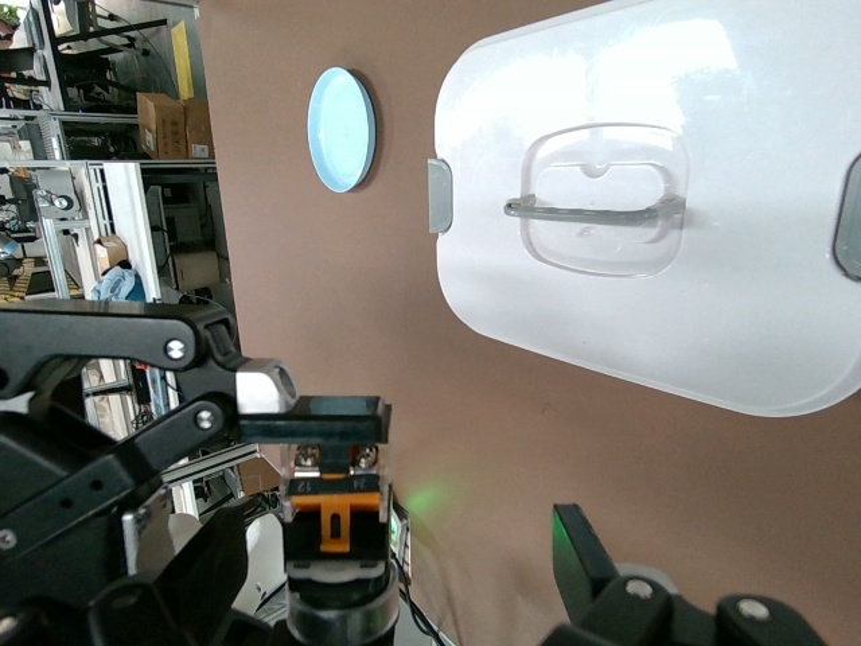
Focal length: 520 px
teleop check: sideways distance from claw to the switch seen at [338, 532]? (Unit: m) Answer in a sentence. To line the gripper up with the switch seen at [338, 532], it needs to move 0.015 m to the left.
